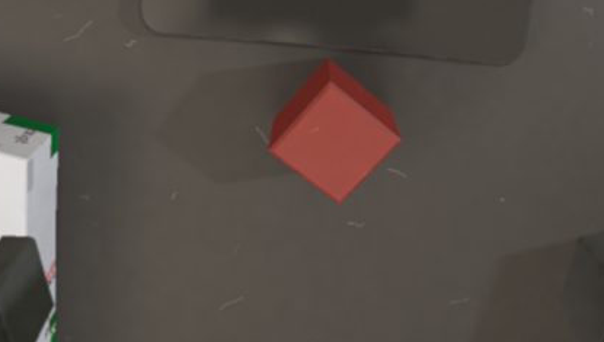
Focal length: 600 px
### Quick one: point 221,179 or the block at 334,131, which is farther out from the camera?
point 221,179

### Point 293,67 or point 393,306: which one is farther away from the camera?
point 393,306

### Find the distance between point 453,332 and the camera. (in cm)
30.9

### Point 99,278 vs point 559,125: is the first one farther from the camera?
Yes

